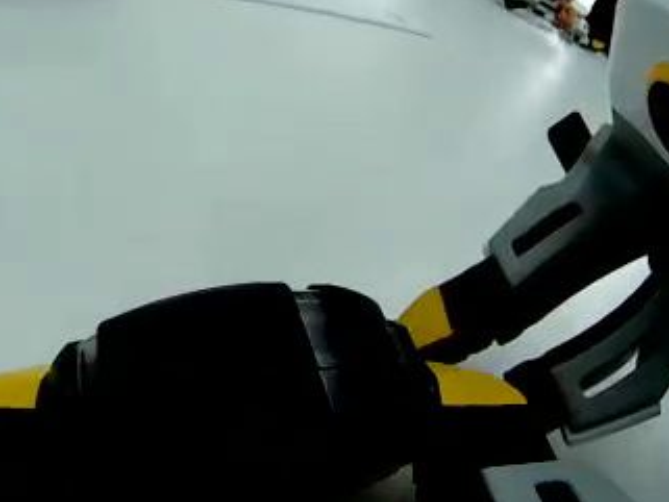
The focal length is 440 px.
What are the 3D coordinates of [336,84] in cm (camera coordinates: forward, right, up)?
(31.7, 0.4, 12.5)

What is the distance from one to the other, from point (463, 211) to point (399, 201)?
48 mm

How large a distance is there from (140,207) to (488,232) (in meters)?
0.202

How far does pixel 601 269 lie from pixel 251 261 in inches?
5.39

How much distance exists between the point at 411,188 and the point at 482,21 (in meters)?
0.619

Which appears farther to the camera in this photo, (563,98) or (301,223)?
(563,98)

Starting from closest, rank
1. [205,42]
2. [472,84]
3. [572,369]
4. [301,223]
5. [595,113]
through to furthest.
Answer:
[572,369] < [301,223] < [205,42] < [472,84] < [595,113]

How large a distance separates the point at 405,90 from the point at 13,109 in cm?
29.8

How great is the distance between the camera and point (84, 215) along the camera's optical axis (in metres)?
0.164

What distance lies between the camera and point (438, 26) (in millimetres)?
552

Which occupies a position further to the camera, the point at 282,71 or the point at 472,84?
the point at 472,84

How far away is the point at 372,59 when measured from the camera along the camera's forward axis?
0.375 m

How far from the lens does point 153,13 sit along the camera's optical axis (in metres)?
0.296

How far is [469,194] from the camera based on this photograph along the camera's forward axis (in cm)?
28.6

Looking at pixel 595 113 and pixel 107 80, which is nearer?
pixel 107 80

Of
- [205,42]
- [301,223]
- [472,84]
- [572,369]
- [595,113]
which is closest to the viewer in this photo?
[572,369]

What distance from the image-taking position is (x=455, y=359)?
15.4cm

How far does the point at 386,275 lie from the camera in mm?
212

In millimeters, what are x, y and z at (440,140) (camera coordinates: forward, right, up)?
(319, 82, 80)

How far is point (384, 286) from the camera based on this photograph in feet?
0.679

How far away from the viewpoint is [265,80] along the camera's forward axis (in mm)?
285

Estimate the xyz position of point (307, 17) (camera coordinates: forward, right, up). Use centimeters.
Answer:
(39.2, -2.1, 22.9)

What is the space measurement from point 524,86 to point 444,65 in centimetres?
15.0
